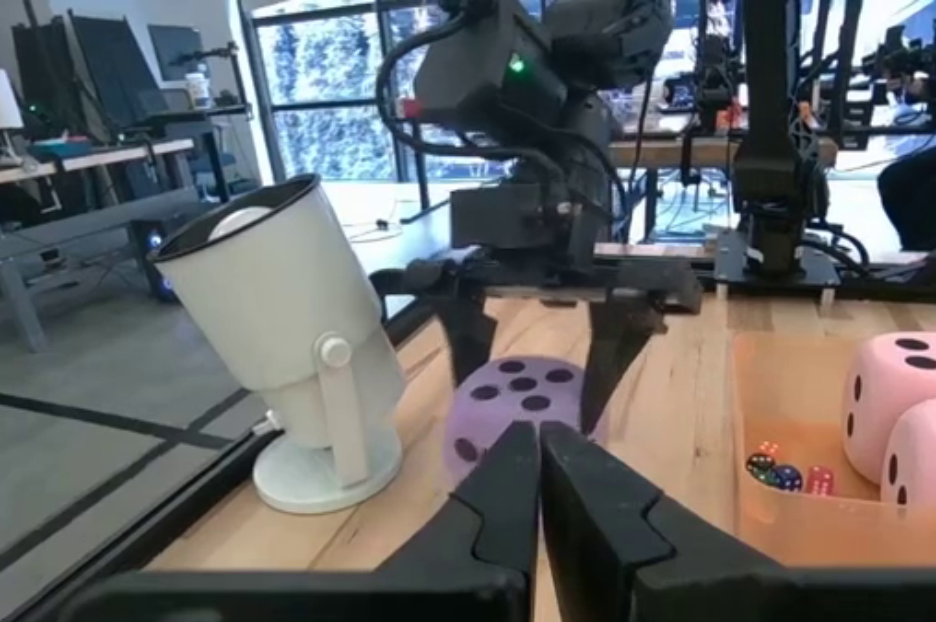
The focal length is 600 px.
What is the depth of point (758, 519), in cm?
28.8
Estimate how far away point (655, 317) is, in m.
0.326
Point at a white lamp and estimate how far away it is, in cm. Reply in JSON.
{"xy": [260, 267], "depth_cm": 32.1}
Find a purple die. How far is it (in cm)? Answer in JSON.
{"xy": [524, 387], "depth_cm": 34.9}
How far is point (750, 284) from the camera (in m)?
0.659
